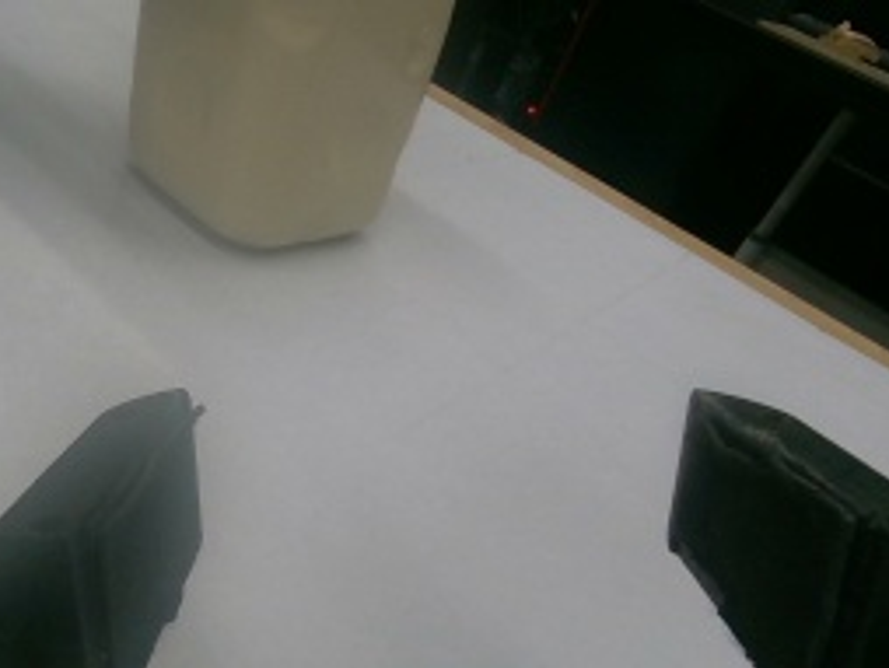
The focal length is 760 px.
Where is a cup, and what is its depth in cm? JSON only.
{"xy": [285, 113], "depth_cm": 23.4}
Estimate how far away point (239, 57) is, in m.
0.225
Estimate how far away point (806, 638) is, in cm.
7.4
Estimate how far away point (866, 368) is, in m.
0.373
